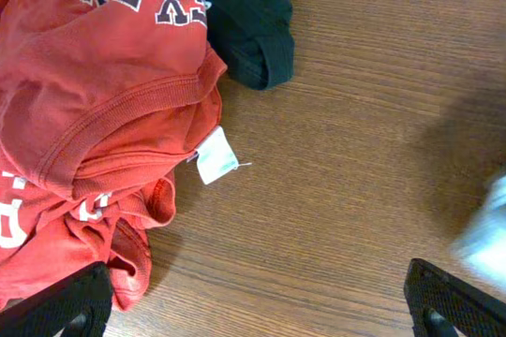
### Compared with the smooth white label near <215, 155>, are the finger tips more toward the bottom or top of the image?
Bottom

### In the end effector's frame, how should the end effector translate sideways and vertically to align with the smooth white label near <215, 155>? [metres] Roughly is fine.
Left 0.04 m, down 0.03 m

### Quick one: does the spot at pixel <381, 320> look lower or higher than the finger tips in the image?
Lower

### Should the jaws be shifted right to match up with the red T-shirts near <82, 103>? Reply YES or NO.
NO

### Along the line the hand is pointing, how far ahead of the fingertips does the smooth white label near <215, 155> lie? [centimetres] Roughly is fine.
15 cm

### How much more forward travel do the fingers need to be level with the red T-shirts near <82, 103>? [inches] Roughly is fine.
5 in

